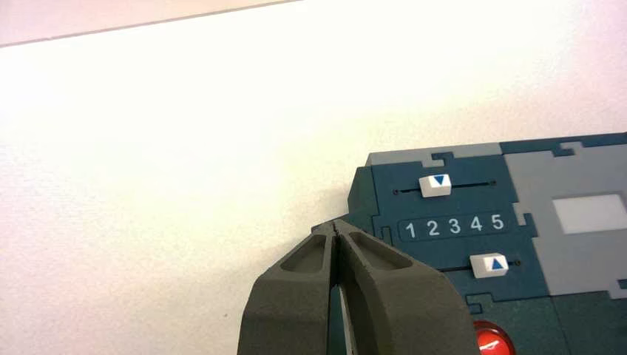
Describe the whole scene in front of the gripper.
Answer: A dark gripper reaches in from the bottom of the view over a pale, brightly lit surface. On the right is a dark blue-green and grey panel with white slider knobs, printed numbers and a red button partly in view at the bottom.
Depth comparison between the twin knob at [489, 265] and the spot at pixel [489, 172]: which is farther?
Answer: spot at pixel [489, 172]
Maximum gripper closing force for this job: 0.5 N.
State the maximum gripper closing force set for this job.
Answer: The maximum gripper closing force is 0.5 N.
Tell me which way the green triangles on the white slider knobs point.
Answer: The triangles are blue, not green; the upper one points down and the lower one points up.
